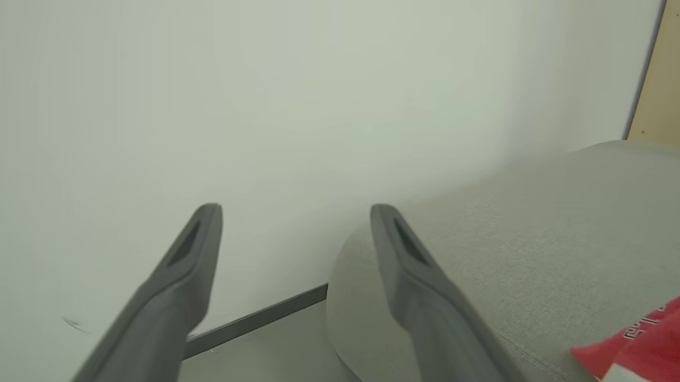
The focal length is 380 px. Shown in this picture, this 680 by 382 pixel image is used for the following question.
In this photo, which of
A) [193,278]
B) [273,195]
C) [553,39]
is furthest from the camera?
[553,39]

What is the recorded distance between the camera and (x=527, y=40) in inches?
44.39

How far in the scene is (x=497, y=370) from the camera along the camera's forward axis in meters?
0.062

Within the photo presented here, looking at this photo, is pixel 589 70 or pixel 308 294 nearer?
pixel 308 294

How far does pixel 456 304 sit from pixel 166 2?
644 mm

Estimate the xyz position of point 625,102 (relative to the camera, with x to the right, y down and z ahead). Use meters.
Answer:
(1.227, -0.381, 1.681)

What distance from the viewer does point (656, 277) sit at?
0.489m

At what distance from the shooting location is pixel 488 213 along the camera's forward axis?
644 millimetres

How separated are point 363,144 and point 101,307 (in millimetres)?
634

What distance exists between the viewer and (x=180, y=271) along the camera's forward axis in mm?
74

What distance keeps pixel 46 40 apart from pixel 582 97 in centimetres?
164.1

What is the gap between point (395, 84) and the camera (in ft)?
2.910

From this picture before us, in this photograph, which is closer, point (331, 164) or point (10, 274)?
point (10, 274)

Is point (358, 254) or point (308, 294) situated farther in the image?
point (308, 294)

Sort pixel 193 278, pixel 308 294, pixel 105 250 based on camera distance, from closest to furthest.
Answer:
1. pixel 193 278
2. pixel 105 250
3. pixel 308 294

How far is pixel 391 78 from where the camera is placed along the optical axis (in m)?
0.876

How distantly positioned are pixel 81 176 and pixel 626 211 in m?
0.887

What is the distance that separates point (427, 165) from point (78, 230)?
0.831 meters

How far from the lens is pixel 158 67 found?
0.578 meters

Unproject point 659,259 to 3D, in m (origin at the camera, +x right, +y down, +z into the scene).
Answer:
(0.417, 0.089, 0.525)

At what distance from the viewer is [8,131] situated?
48.9 centimetres

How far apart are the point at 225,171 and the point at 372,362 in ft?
1.373

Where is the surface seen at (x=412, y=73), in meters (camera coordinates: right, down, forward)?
(0.173, -0.282, 0.908)
